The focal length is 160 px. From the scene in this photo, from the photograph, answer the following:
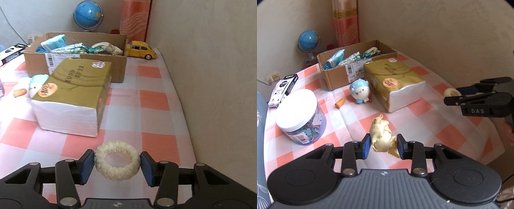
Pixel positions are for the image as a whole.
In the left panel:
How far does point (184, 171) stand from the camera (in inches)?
3.50

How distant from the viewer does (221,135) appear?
18.2cm

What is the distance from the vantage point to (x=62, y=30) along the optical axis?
1.20 meters

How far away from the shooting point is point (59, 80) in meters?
0.23

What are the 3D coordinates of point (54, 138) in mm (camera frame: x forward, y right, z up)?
(222, -110, -49)

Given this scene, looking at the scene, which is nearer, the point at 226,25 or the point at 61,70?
the point at 226,25

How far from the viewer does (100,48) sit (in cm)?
35.0

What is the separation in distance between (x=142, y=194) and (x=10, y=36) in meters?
1.67

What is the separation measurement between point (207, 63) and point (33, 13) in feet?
4.67

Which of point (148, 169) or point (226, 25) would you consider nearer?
point (148, 169)

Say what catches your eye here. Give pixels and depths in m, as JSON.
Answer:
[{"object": "checked bench", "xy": [154, 99], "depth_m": 0.318}]

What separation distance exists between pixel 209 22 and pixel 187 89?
13.6 centimetres

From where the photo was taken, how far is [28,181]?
0.06 meters

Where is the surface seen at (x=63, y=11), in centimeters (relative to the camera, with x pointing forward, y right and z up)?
(109.2, -50.2, 75.9)

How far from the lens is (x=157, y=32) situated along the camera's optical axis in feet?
1.97

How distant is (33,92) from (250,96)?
31.7cm

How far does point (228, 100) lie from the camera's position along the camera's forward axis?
176 millimetres

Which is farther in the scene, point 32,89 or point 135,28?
point 135,28
